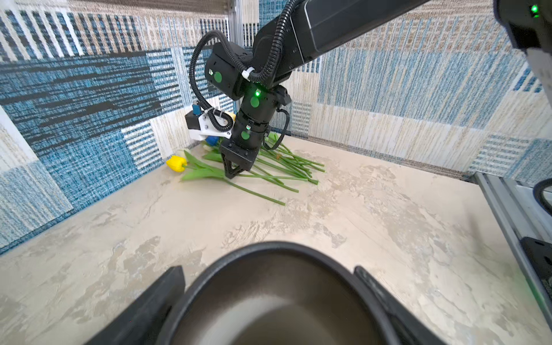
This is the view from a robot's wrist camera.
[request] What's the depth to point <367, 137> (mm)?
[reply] 590 mm.
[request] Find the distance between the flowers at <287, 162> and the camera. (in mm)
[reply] 512 mm.
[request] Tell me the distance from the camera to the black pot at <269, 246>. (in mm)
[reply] 79 mm.
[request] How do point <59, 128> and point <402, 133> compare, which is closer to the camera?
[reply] Point <59, 128>.
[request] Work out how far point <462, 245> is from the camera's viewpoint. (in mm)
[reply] 324 mm.
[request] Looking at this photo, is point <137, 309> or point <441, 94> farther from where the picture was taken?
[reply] Point <441, 94>.
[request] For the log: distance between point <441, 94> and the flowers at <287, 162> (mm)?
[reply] 396 mm.
